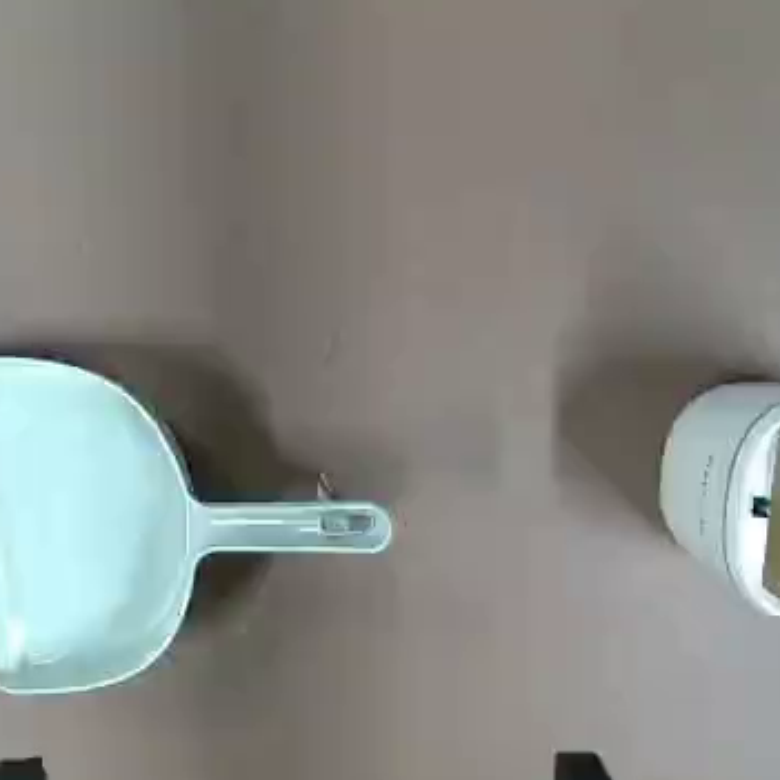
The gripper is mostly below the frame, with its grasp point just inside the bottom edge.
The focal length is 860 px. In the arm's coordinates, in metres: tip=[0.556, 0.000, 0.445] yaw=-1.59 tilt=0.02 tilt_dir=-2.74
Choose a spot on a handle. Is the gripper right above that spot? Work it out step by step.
Handle: at (227, 527)
Going straight down, the gripper lands at: (340, 452)
Gap right in the image ≈ -0.071 m
Gap up in the image ≈ -0.040 m
Image right, in the arm's axes = (cos(yaw), sin(yaw)) = (cos(-1.59), sin(-1.59)) = (-0.019, -1.000)
Image up, in the arm's axes = (-sin(yaw), cos(yaw)) = (1.000, -0.019)
Move = gap right × image right + gap up × image up = -0.071 × (-0.019, -1.000) + (-0.040) × (1.000, -0.019) = (-0.039, 0.072) m
Target = tip + move = (0.556, 0.000) + (-0.039, 0.072) = (0.517, 0.072) m
Length of the move = √((-0.039)² + 0.072²) = 0.082 m
Lined up (within 0.02 m)? 0.082 ≥ 0.02, so no
